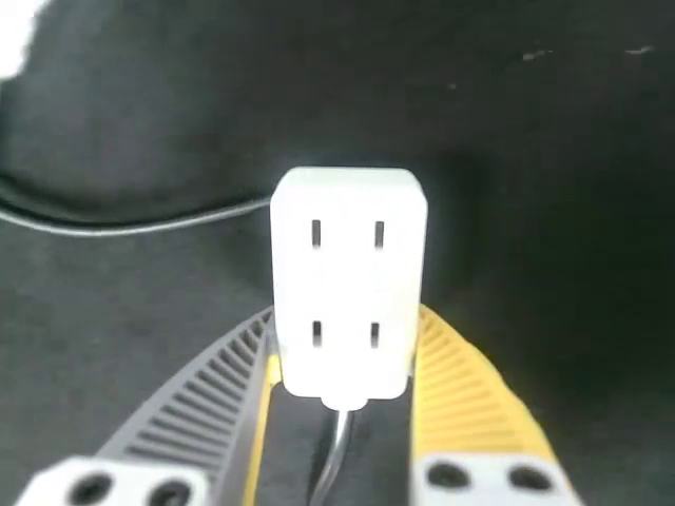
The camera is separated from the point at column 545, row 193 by 0.116 metres.
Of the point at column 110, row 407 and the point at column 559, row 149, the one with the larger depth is the point at column 110, row 407.
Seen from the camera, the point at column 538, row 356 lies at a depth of 0.132 metres.
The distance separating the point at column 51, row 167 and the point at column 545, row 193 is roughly 0.121 metres.
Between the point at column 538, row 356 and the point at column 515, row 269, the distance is 0.027 metres.
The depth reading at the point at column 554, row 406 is 0.137 metres.
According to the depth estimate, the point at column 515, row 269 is 0.123 metres from the camera.
